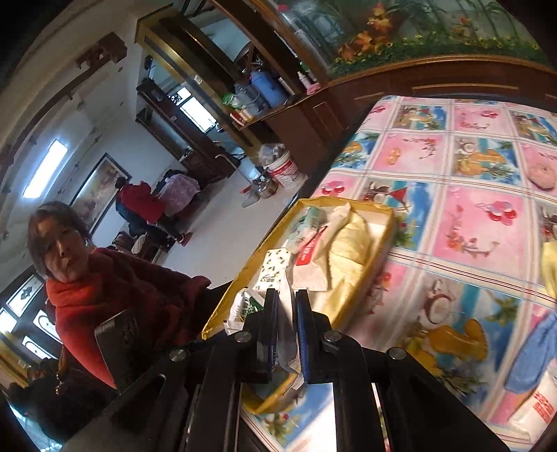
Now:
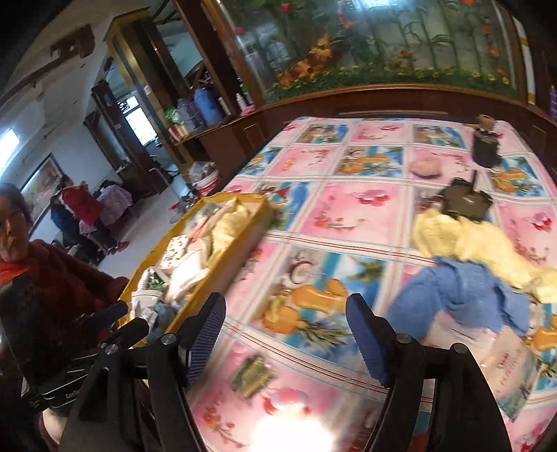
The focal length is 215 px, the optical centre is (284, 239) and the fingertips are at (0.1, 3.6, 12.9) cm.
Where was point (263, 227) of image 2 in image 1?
[390, 245]
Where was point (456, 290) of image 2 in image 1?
out of view
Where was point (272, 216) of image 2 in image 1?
[396, 229]
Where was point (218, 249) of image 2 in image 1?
[341, 278]
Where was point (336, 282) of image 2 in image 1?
[474, 323]
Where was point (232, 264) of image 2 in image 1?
[360, 296]
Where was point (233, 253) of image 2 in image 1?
[363, 285]
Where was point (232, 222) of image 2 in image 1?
[354, 241]
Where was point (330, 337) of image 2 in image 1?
[463, 386]
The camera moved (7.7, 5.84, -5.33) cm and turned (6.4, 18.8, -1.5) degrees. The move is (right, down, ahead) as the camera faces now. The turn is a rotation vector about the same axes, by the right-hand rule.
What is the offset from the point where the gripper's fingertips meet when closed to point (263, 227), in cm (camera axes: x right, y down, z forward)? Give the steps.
Match in image 1: (390, 245)
Lens distortion: too large to triangulate
Depth by eye: about 32.8 cm
Right of the camera = (x - centre x) * depth / focal length = (263 - 284) * 32.8 / 215 = -3.2 cm
Down from the camera = (y - centre y) * depth / focal length = (227 - 239) * 32.8 / 215 = -1.8 cm
From the fingertips = (right, down, depth) - fingertips = (-3.2, -1.8, 32.8) - (0.1, 3.6, 12.9) = (-3.3, -5.4, 19.9) cm
Between the fingers? no
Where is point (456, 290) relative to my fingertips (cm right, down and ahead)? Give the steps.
Match in image 1: out of view, so can't triangulate
Depth by eye: about 13.8 cm
Right of the camera: about 15.0 cm
Down from the camera: about 4.5 cm
From the fingertips = (right, down, depth) - fingertips = (15.0, 4.5, 13.8) - (0.1, 3.6, 12.9) = (14.9, 0.9, 0.9) cm
Between the fingers? no
